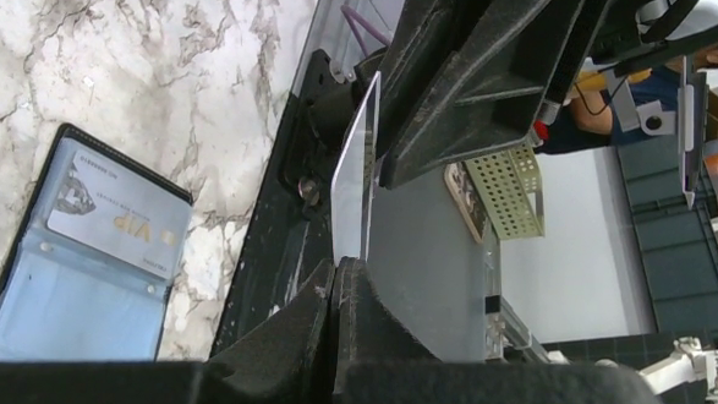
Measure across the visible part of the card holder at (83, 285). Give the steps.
Actual size: about 9.9 cm
Opposite edges: (16, 239), (167, 300)
Size in pixels = sqrt((167 - 16)^2 + (300 - 239)^2) = 163 px
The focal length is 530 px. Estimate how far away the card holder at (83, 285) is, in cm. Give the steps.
Distance = focal length * actual size / size in pixels = 530 * 9.9 / 163 = 32.2 cm
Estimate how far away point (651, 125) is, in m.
0.851
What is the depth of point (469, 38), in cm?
17.2
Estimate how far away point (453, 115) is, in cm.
18.5
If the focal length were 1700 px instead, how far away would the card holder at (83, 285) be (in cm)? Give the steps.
Distance = focal length * actual size / size in pixels = 1700 * 9.9 / 163 = 103.3 cm
